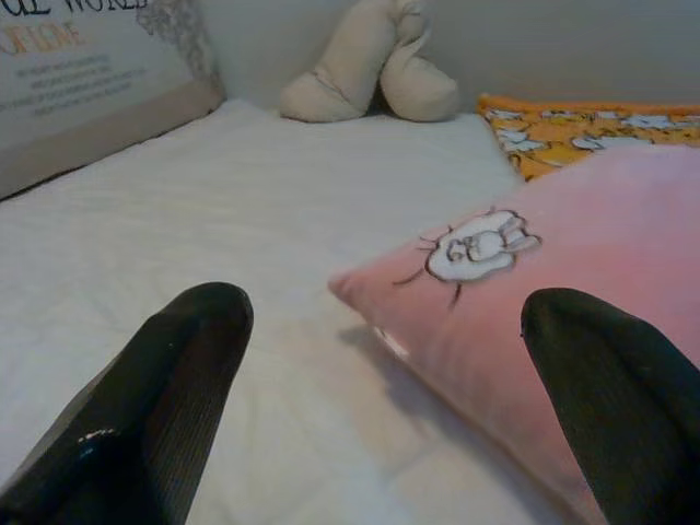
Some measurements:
- which nearer point <421, 295> or point <120, 300>: point <421, 295>
- point <113, 155> z distance from camera (cm): 88.3
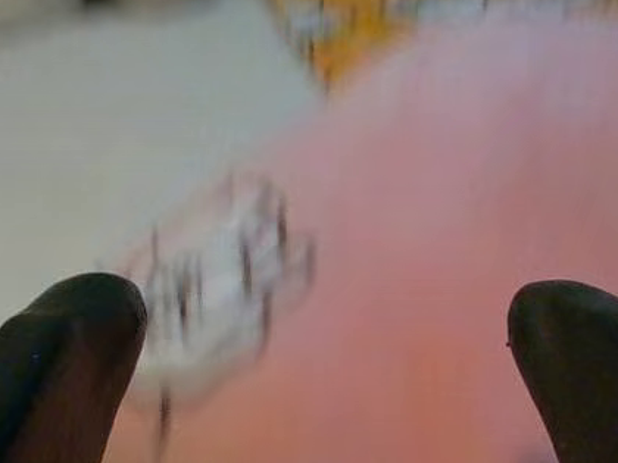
- which nearer point <30, 322> or the pink fabric at <424, 335>: point <30, 322>
- point <66, 194> z distance from camera (cm): 51.3
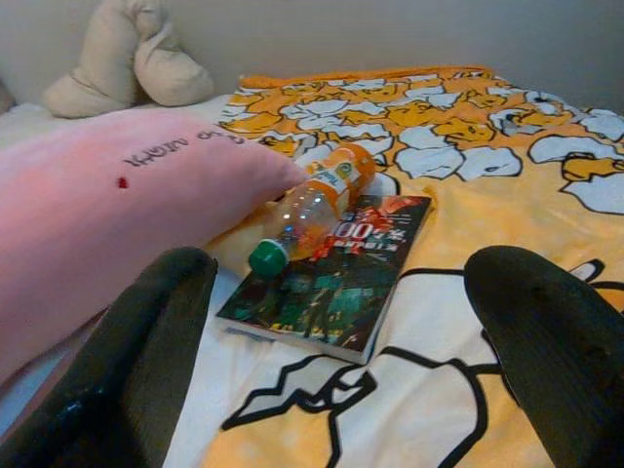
- which nearer the book at <331, 284> or point <321, 363>: point <321, 363>
- point <542, 236> z distance from camera (cm): 31.1
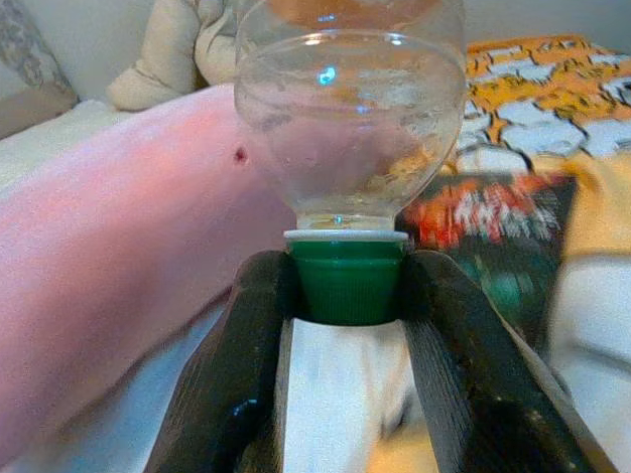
- which nearer point <358, 198> or point <48, 307>: point <358, 198>
- point <435, 268> z distance from camera (cm): 8.7
